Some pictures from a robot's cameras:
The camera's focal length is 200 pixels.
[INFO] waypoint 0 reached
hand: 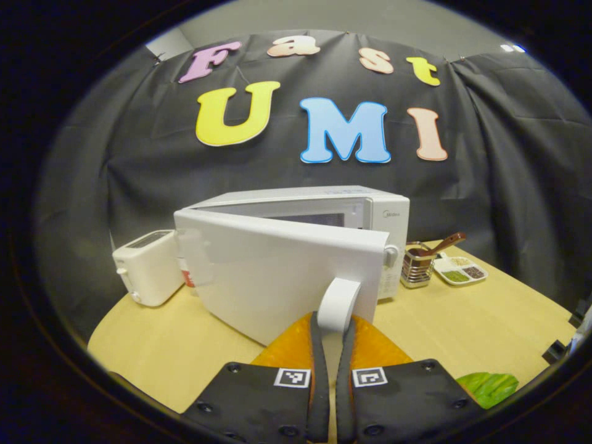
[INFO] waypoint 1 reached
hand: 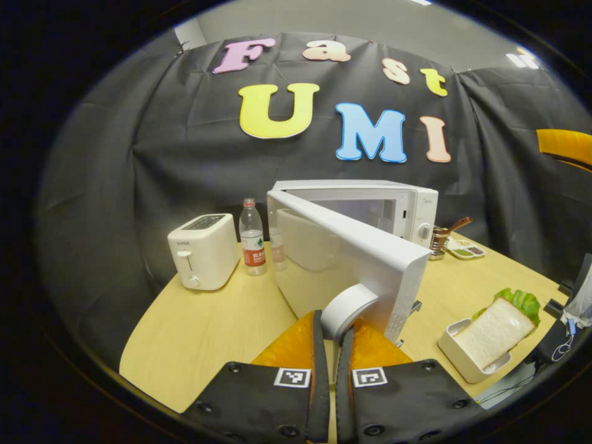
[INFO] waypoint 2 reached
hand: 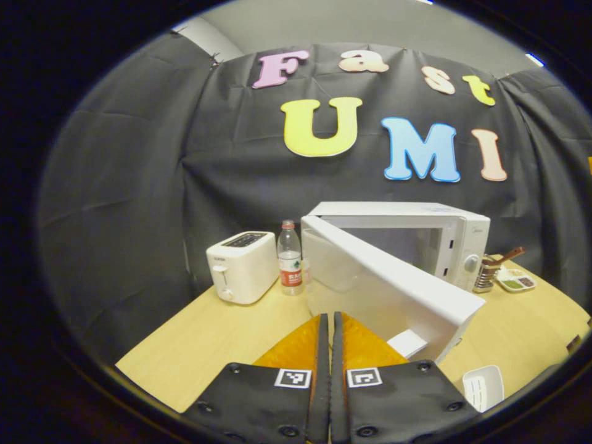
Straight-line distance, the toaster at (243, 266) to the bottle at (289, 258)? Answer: Best guess: 13.2 cm.
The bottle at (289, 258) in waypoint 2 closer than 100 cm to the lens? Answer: Yes.
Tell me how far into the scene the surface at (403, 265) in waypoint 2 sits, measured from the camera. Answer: Roughly 14.3 cm from the viewpoint.
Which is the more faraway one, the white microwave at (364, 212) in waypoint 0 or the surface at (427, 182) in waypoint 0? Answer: My answer is the surface at (427, 182) in waypoint 0.
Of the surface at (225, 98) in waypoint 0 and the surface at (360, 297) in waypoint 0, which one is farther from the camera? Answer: the surface at (225, 98) in waypoint 0
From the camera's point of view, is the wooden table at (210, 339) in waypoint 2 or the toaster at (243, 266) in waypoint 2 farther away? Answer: The toaster lies farther out.
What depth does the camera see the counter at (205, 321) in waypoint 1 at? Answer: Around 34.6 cm.
